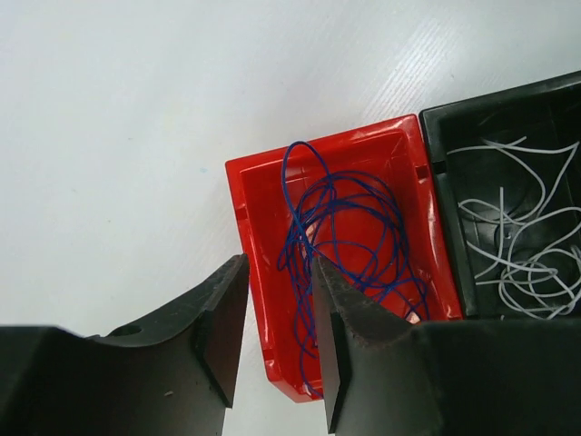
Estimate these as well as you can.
The spot at (493, 199) vs the spot at (123, 420): is the first one nearer the camera? True or false?
false
Which one is closer up, the spot at (139, 59) or the spot at (209, 420)?
the spot at (209, 420)
From the spot at (209, 420), how far is the spot at (140, 119) in mm?
308mm
